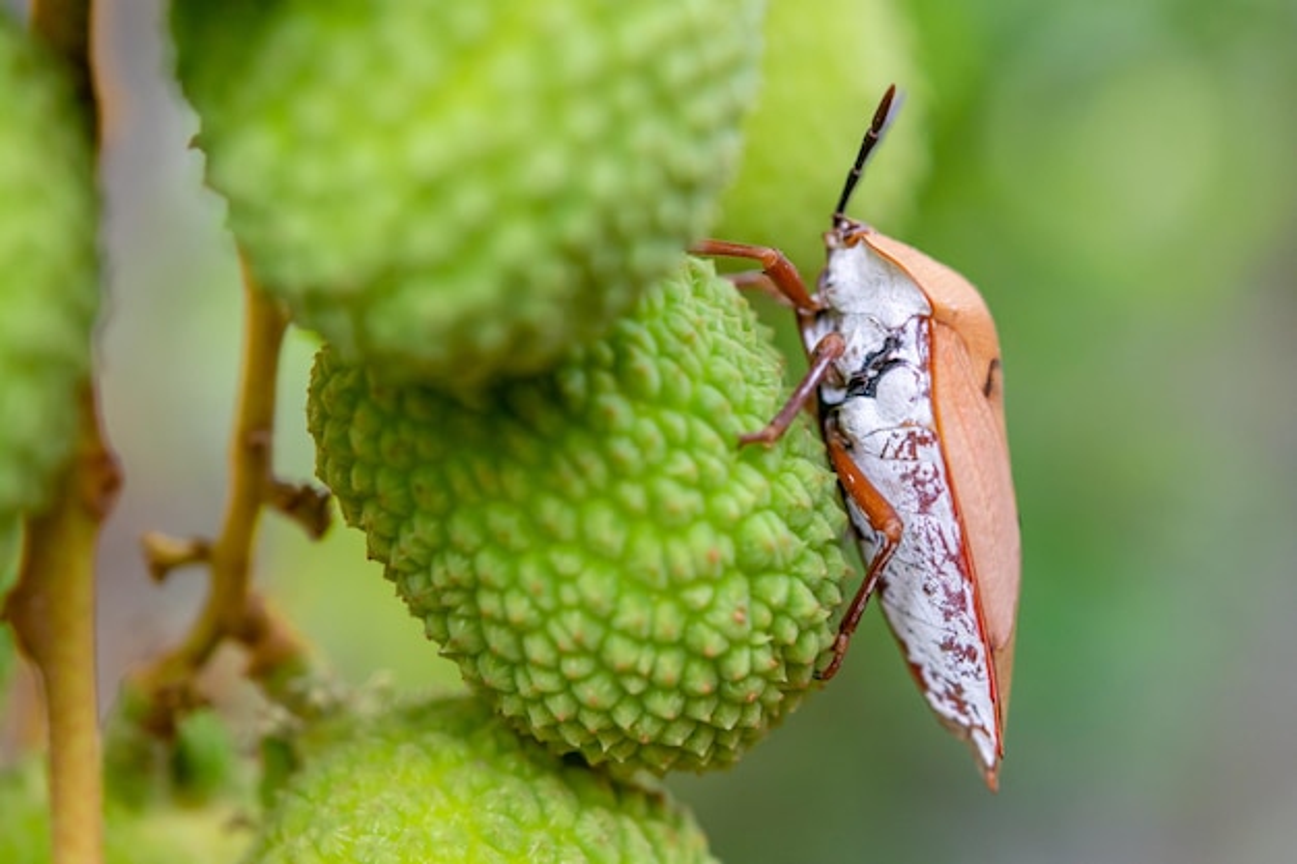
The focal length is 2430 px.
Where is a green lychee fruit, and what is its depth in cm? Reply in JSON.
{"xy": [608, 529], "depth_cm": 9.9}
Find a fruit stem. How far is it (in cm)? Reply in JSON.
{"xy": [233, 541], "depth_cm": 11.6}
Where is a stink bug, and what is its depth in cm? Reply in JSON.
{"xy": [912, 454], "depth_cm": 11.1}
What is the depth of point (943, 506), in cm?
11.0
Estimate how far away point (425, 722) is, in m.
0.110
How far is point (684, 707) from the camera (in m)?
0.103
